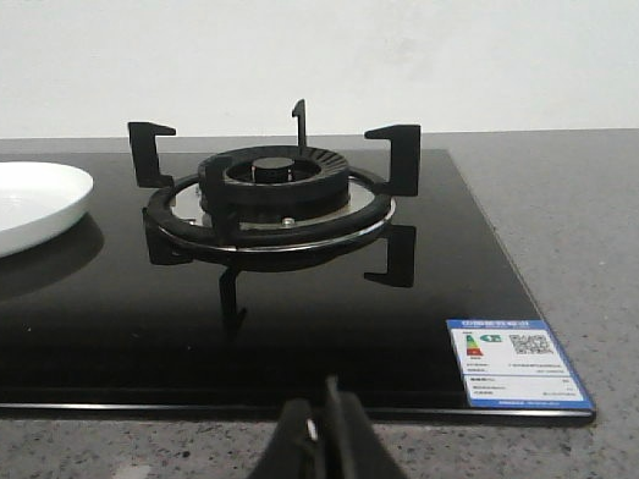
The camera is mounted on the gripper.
Figure out the distance from the fingertips to the label. Give it in centimetres.

15.8

